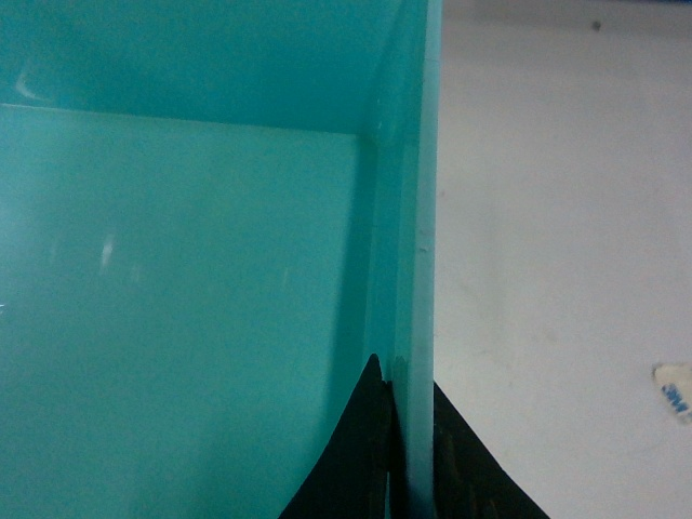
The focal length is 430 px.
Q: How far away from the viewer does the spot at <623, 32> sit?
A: 30.8 centimetres
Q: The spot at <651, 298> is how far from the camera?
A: 22.2 centimetres
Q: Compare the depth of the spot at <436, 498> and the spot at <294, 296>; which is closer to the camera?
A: the spot at <436, 498>
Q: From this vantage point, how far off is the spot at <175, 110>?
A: 21.5 centimetres
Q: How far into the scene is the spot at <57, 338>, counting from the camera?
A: 17.8 centimetres
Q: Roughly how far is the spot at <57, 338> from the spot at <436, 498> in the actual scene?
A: 17.4 centimetres
